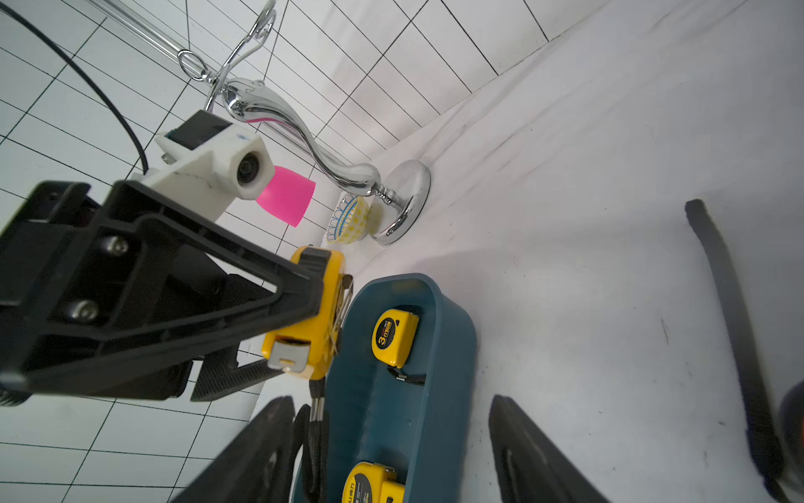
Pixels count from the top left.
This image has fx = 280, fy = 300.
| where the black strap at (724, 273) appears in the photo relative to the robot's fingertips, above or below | above |
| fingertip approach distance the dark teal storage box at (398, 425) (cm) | 12.6 |
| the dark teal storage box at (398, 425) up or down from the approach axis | down |
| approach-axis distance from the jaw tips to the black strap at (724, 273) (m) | 0.070 |
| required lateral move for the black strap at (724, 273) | right |
